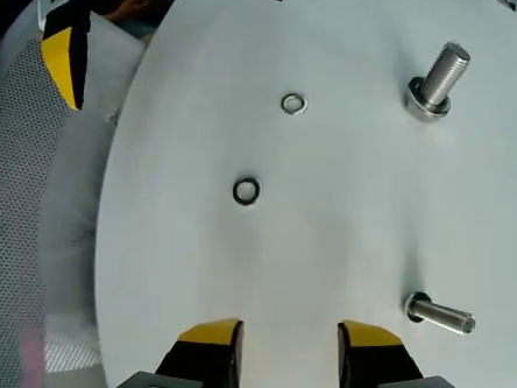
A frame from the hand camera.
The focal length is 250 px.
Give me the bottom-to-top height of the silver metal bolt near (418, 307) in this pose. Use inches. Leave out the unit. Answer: 2.4
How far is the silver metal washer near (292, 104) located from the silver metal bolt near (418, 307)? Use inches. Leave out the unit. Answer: 6.3
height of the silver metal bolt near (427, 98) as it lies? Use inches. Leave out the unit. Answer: 2.6
